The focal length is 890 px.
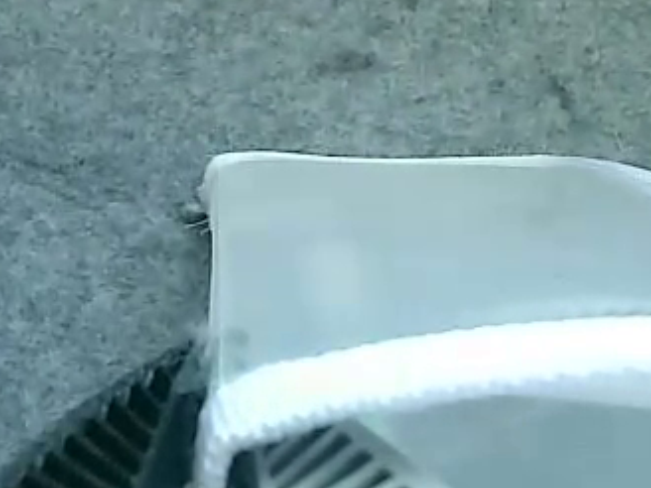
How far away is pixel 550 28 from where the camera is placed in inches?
13.02

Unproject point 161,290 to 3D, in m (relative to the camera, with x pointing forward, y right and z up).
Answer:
(0.279, -0.052, -0.015)

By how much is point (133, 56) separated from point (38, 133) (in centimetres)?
4.3

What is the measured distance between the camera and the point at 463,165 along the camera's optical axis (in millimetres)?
306

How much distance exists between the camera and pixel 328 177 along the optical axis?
29.1 centimetres

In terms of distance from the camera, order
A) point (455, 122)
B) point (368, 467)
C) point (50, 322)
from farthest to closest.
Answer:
point (455, 122) → point (50, 322) → point (368, 467)

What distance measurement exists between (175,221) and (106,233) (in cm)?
2.3

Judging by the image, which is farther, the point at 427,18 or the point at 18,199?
the point at 427,18

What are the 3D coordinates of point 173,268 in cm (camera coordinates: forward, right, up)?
(28.2, -4.8, -0.8)

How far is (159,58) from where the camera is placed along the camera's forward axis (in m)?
0.303

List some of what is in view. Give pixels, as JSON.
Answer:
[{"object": "white pouch", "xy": [495, 256]}]

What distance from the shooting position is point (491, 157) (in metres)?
0.311

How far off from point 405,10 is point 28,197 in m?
0.148

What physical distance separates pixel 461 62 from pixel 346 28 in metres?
0.042

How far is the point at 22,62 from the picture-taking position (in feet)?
0.966

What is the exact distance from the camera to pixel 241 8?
0.314 meters

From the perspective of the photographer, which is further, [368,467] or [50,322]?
[50,322]

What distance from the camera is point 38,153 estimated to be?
28.6cm
